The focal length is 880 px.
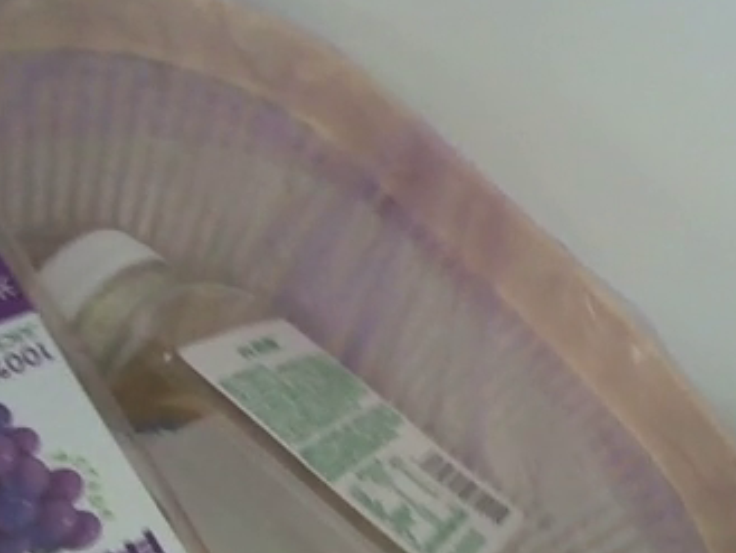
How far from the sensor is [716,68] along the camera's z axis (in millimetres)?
391

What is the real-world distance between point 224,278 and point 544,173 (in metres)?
0.24

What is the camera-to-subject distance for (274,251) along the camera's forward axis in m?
0.26

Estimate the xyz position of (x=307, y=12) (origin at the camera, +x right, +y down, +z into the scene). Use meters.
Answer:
(-0.026, -0.117, 0.406)

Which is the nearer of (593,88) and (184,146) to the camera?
(184,146)

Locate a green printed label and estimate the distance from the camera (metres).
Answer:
[347,451], 0.230 metres

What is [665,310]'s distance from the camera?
1.714ft

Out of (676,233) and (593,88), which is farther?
(676,233)

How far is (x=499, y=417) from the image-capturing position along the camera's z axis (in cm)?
23.8

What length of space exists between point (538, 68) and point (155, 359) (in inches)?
9.68

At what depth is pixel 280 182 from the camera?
0.804ft

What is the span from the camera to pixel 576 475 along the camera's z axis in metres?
0.22

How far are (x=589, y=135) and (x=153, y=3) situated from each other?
0.27 m

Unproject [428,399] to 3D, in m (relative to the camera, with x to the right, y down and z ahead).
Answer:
(0.018, 0.036, 0.252)

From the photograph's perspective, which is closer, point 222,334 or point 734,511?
point 734,511

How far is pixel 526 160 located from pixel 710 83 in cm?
9.7

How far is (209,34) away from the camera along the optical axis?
22.0 cm

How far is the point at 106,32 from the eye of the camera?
21.5cm
